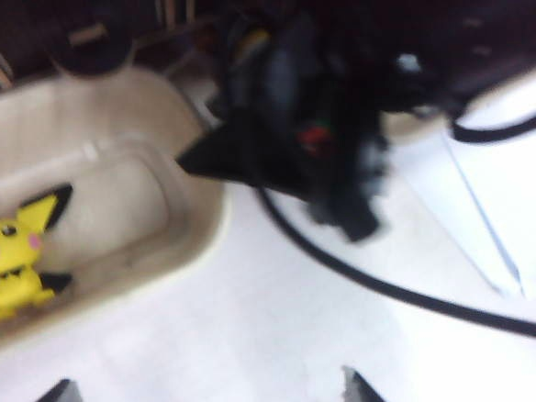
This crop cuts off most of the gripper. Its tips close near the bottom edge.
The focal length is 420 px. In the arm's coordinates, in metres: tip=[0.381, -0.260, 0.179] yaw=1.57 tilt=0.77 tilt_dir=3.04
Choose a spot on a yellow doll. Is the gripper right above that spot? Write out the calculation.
Yellow doll: pixel (2, 247)
Where the gripper would land: (205, 355)
Gap right in the picture ~ -0.106 m
Gap up in the picture ~ 0.052 m
Picture right, in the arm's axes = (cos(yaw), sin(yaw)) = (cos(1.57), sin(1.57)) = (0.001, 1.000)
Picture up, in the arm's axes = (-sin(yaw), cos(yaw)) = (-1.000, 0.001)
Move = gap right * picture right + gap up * picture up = -0.106 * (0.001, 1.000) + 0.052 * (-1.000, 0.001) = (-0.052, -0.106) m
New position = tip + move = (0.381, -0.260) + (-0.052, -0.106) = (0.329, -0.366) m
Length of the move = sqrt((-0.052)**2 + (-0.106)**2) = 0.118 m
Lined up (within 0.02 m)? 0.118 >= 0.02, so no
